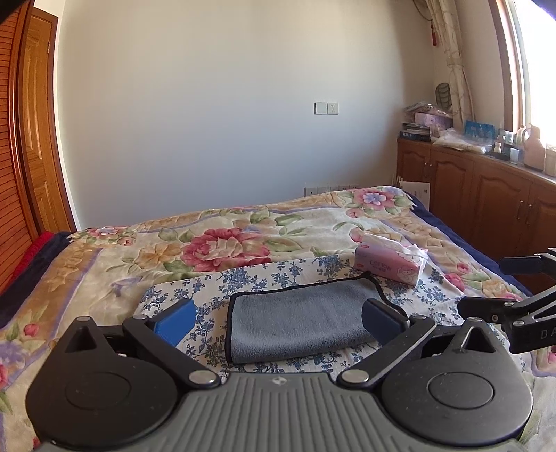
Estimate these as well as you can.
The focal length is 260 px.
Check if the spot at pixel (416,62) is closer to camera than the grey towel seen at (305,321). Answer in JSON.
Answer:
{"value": false}
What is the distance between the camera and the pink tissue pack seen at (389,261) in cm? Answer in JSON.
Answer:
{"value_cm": 50.8}
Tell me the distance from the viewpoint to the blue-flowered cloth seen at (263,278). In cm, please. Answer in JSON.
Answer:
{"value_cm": 56.8}
